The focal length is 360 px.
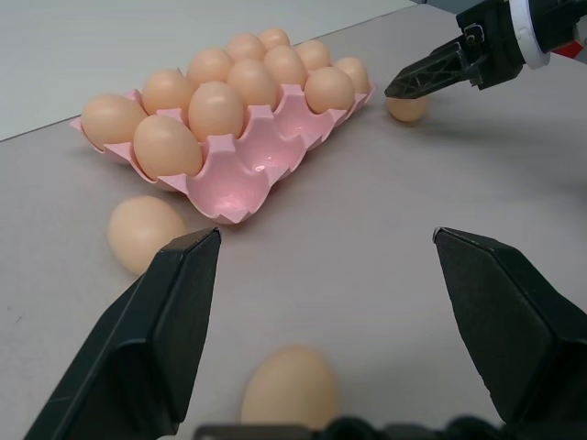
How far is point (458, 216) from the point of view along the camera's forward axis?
26.8 cm

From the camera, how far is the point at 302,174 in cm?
28.0

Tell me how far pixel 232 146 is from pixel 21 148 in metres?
0.15

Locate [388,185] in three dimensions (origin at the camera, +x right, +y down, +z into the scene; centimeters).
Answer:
(7.5, -2.8, 28.5)

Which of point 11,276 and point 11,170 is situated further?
point 11,170

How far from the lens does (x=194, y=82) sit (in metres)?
0.28

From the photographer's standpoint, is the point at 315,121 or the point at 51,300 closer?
the point at 51,300

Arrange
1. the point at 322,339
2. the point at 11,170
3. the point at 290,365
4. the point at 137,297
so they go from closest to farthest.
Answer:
the point at 137,297 < the point at 290,365 < the point at 322,339 < the point at 11,170

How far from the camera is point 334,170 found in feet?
0.94

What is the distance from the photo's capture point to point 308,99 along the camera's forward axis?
290 millimetres

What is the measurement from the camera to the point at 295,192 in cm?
26.4

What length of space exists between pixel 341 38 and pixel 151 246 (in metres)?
0.42

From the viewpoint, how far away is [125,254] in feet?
0.58

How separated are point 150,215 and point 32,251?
0.07 m

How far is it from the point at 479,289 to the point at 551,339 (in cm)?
2.2

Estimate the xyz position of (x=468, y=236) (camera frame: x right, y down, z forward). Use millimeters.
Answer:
(44, 4, 92)

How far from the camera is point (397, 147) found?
32.5cm

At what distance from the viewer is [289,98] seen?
11.21 inches

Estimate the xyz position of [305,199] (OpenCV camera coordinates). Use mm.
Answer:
(9, -16, 260)

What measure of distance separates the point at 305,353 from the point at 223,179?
0.12 metres

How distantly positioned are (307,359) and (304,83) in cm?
23.3

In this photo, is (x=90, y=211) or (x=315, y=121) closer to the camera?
(x=90, y=211)

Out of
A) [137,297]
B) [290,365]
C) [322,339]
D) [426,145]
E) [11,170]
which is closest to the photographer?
[137,297]
